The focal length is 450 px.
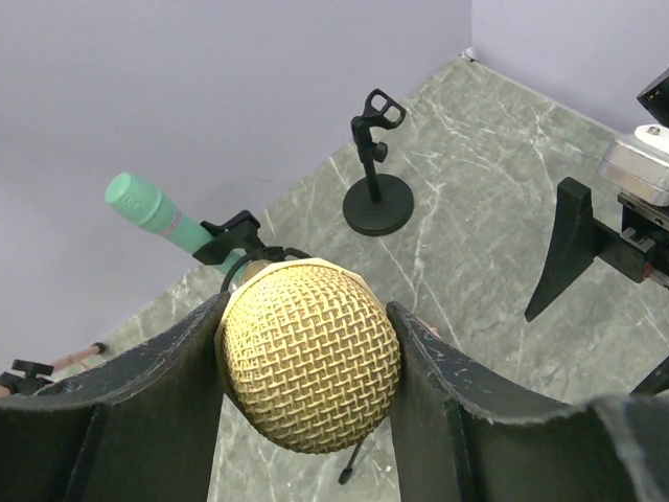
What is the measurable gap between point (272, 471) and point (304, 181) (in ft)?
1.542

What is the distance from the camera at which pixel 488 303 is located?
619mm

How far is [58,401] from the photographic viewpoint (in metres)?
0.063

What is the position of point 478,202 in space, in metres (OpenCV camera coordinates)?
(0.223, -0.075, 0.702)

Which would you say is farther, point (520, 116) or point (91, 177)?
point (520, 116)

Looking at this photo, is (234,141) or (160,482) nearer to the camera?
(160,482)

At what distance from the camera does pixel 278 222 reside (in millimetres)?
777

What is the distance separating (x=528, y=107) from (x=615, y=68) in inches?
5.27

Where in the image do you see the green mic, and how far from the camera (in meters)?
(161, 218), 0.460 meters

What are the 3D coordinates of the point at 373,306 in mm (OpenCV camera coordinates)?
(11, 15, 122)

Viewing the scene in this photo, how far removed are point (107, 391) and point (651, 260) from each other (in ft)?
1.227

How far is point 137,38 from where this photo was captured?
51.1 centimetres

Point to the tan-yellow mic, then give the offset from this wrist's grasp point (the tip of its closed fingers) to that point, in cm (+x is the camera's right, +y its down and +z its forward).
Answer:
(312, 367), offset (0.2, 1.0, -3.9)

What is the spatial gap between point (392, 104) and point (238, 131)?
0.234 metres

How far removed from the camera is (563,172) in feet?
2.271

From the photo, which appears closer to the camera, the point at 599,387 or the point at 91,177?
the point at 599,387

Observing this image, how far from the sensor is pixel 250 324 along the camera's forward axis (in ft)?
0.374

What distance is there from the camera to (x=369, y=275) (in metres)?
0.685

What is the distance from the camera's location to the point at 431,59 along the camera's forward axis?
83.5cm
